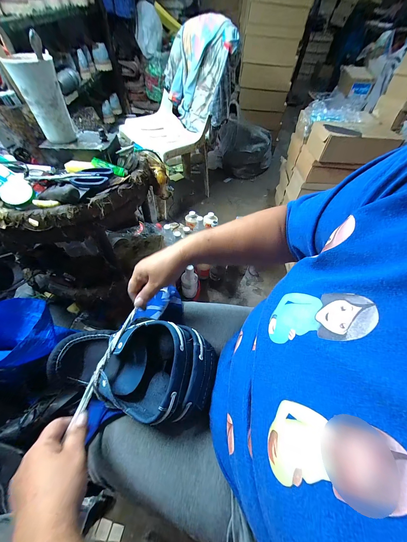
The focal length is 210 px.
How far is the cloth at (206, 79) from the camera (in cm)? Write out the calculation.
Endpoints: (212, 12), (191, 132)
True span ≈ 58.6 cm
Span in pixels = √((212 - 191)² + (132 - 12)²) = 122 px
Distance from the camera = focal length · true span / span in pixels = 210 · 58.6 / 122 = 100.9 cm
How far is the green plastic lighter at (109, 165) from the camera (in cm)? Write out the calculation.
Endpoints: (91, 160), (128, 174)
True span ≈ 9.1 cm
Span in pixels = √((128 - 91)² + (174 - 160)²) = 40 px
Distance from the camera = focal length · true span / span in pixels = 210 · 9.1 / 40 = 47.8 cm
